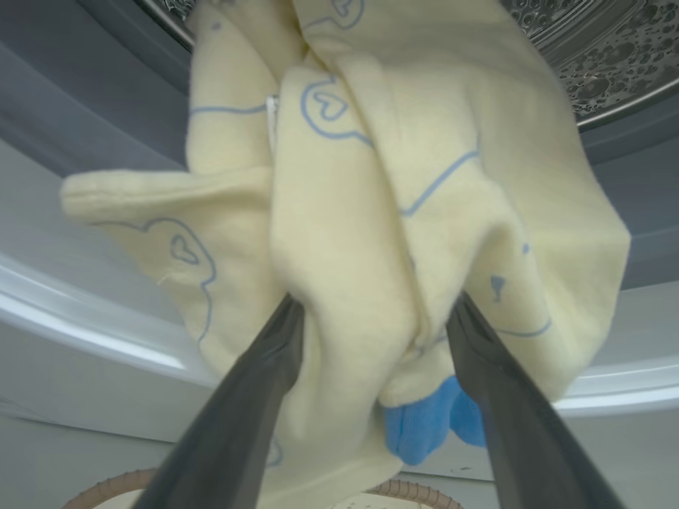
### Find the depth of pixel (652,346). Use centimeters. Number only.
14.2

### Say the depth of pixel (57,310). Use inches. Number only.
6.1

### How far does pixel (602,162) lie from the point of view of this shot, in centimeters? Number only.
12.4

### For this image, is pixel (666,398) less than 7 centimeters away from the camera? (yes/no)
no

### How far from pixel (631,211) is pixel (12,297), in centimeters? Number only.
23.6

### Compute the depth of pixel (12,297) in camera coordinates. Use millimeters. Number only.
148

